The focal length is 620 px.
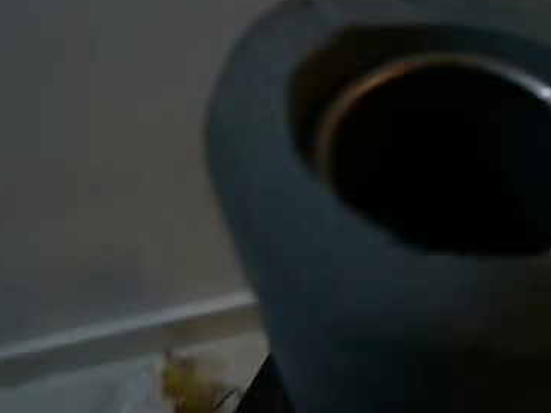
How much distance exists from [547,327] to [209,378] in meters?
0.718

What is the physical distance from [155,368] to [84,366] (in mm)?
116

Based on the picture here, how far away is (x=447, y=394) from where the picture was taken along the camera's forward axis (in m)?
0.054

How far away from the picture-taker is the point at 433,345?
0.050 m

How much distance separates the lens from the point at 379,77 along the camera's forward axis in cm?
6.2

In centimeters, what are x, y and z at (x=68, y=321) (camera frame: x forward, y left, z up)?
(72.0, 22.8, -12.9)

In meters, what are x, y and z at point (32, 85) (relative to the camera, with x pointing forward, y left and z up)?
(0.435, 0.159, 0.079)

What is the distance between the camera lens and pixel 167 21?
0.395m

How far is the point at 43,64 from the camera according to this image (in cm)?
42.0

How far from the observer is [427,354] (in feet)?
0.166

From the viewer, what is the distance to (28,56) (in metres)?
0.414

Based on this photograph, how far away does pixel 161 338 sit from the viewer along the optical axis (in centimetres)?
73.6

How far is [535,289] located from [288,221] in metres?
0.021

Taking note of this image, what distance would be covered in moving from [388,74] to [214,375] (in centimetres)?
70.7

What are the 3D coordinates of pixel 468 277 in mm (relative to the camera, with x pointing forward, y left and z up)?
(48, -16, -6)

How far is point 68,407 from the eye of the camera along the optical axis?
777mm

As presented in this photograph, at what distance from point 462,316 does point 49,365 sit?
806mm
